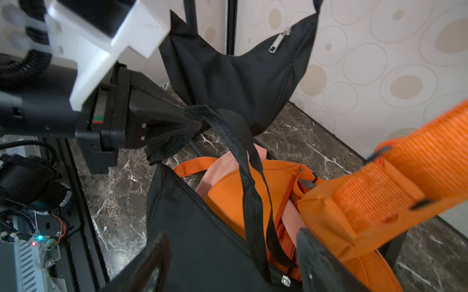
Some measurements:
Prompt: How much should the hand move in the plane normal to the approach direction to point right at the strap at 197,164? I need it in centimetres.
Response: Left: 10.3 centimeters and down: 16.2 centimeters

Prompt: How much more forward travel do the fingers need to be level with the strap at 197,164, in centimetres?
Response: 32.1 centimeters

